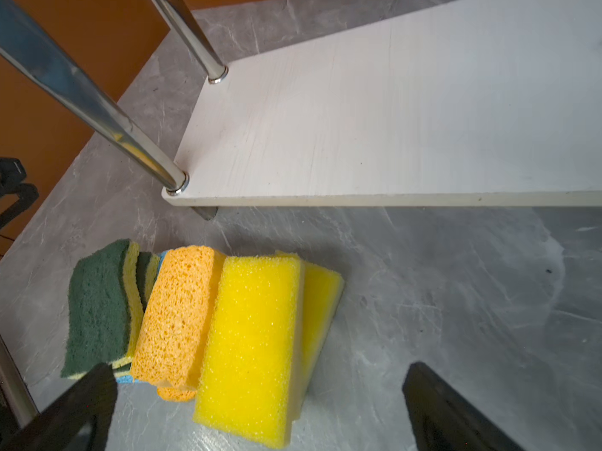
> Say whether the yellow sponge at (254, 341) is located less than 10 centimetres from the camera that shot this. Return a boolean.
false
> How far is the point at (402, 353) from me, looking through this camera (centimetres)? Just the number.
24.0
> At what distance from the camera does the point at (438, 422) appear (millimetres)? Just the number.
88
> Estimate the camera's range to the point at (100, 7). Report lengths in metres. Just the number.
0.543
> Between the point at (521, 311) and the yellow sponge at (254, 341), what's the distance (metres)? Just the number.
0.193
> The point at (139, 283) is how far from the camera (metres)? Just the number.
0.278
